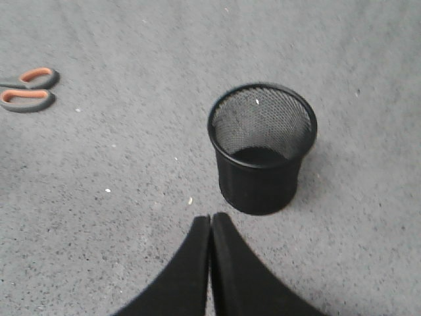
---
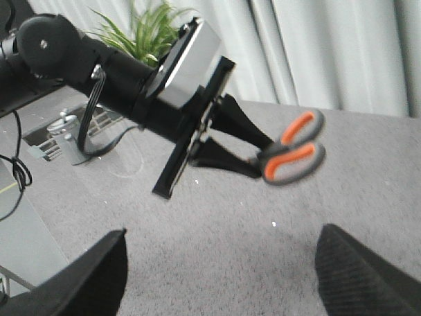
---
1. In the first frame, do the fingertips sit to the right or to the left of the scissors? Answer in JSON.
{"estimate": "right"}
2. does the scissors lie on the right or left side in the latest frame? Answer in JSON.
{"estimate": "right"}
